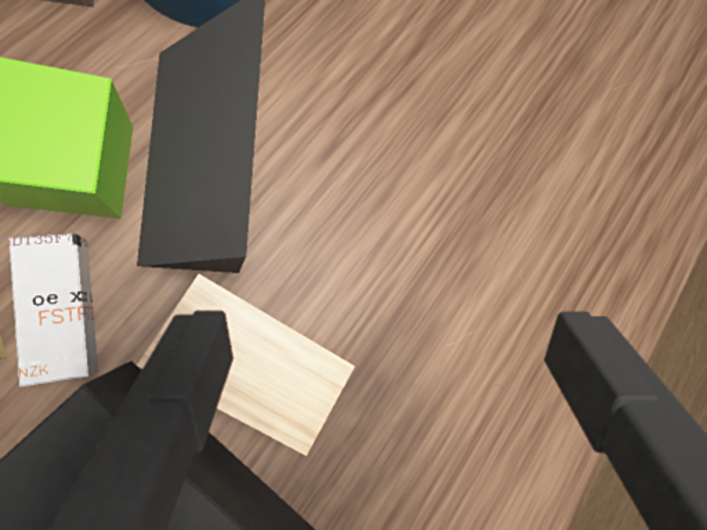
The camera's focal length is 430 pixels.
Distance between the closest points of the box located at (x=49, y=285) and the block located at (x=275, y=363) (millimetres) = 22 mm
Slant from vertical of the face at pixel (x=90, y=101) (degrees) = 90°
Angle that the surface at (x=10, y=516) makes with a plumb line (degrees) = 90°
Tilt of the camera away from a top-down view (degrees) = 18°
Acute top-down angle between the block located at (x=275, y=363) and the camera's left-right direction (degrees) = 30°
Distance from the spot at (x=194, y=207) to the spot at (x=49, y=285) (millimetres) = 64 mm
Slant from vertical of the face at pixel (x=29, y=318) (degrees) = 90°
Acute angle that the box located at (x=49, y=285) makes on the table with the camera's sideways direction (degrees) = 82°
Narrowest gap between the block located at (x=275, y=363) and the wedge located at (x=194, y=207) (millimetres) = 5 mm
